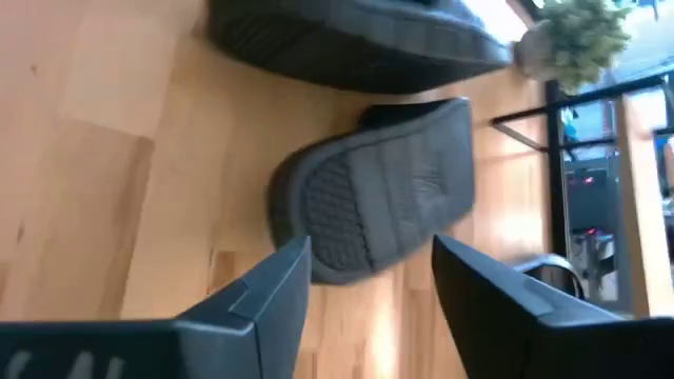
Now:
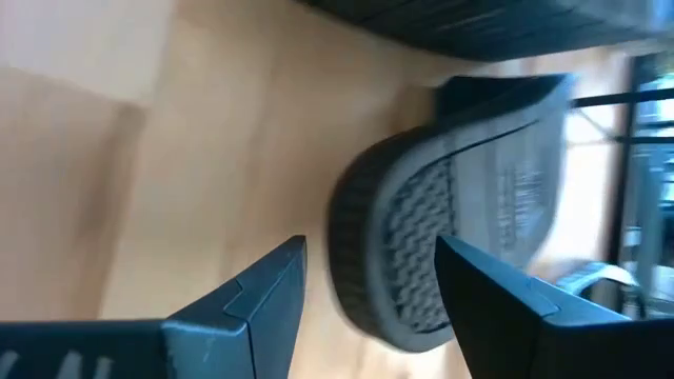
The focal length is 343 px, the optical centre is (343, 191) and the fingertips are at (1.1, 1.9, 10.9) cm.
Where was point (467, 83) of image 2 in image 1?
[384, 110]
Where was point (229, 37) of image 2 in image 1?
[206, 91]
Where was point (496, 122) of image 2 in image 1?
[381, 132]
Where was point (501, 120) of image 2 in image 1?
[386, 131]
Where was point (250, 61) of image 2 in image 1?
[221, 106]
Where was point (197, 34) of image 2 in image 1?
[185, 91]
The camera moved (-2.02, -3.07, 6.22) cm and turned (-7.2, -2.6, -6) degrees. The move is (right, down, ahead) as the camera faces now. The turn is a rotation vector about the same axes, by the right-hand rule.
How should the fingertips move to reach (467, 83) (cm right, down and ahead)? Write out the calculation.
Match in image 1: (384, 110)
Lens distortion: small
With the camera's turn undone = (384, 110) rotated by (7.2, 2.6, 6) degrees = (413, 68)
Parallax in x = 413 − 467 = -54 px
Pixels from centre = 413 − 343 = 70 px
Depth = (focal length × move right − pixels from centre × move ahead) ÷ parallax = (343 × (-2.02) − 70 × 6.22) ÷ (-54) = (-692.86 − 435.4) ÷ (-54) = -1128.26 ÷ (-54) = 20.9 cm
Right of the camera = (x − centre x) × depth ÷ focal length = (467 − 343) × 20.9 ÷ 343 = 7.6 cm
Down from the camera = (y − centre y) × depth ÷ focal length = (83 − 191) × 20.9 ÷ 343 = -6.6 cm
From the fingertips = (right, down, depth) − fingertips = (7.6, -6.6, 20.9) − (1.1, 1.9, 10.9) = (6.5, -8.5, 10.0) cm
Is that point where the fingertips would close? no
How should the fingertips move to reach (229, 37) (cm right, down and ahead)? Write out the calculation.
Match in image 1: (206, 91)
Lens distortion: small
With the camera's turn undone = (206, 91) rotated by (7.2, 2.6, 6) degrees = (231, 31)
Parallax in y = 31 − 37 = -6 px, too small to triangulate
Depth by eye ≈ 13.1 cm
Right of the camera = (x − centre x) × depth ÷ focal length = (229 − 343) × 13.1 ÷ 343 = -4.4 cm
Down from the camera = (y − centre y) × depth ÷ focal length = (37 − 191) × 13.1 ÷ 343 = -5.9 cm
From the fingertips = (right, down, depth) − fingertips = (-4.4, -5.9, 13.1) − (1.1, 1.9, 10.9) = (-5.5, -7.8, 2.2) cm
Is that point where the fingertips would close? no
